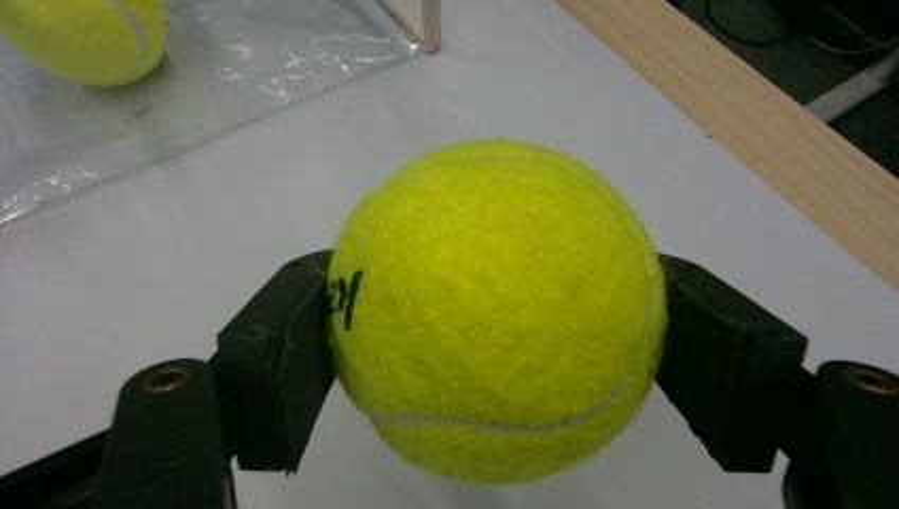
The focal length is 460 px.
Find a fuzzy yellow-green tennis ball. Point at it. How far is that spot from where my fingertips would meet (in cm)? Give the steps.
Where the fingertips would meet: pixel (485, 280), depth: about 11.2 cm
Fuzzy yellow-green tennis ball: pixel (497, 285), depth: about 7.1 cm
Forward = object depth - fingertip depth = 7.1 - 11.2 = -4.1 cm
Right of the fingertips: about -0.1 cm
Down from the fingertips: about -0.2 cm
Distance = sqrt(forward^2 + right^2 + down^2) = sqrt((-4.1)^2 + (-0.1)^2 + (-0.2)^2) = 4.1 cm
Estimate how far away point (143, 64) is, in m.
0.227
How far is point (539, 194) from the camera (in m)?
0.077
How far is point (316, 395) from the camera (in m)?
0.081
